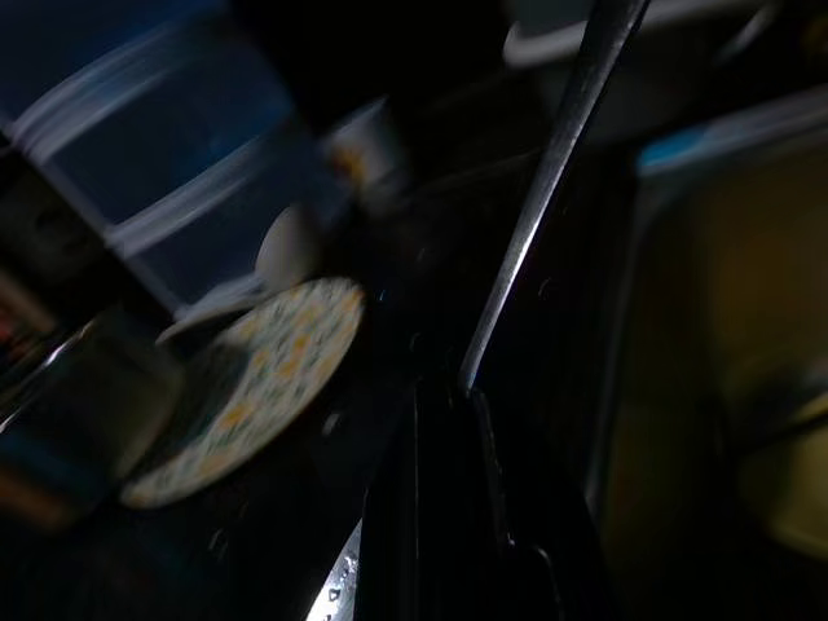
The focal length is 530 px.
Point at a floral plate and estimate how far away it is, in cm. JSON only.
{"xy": [256, 375], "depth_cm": 34.8}
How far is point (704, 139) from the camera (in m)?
0.334
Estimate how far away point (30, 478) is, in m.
0.282
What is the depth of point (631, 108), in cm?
33.5
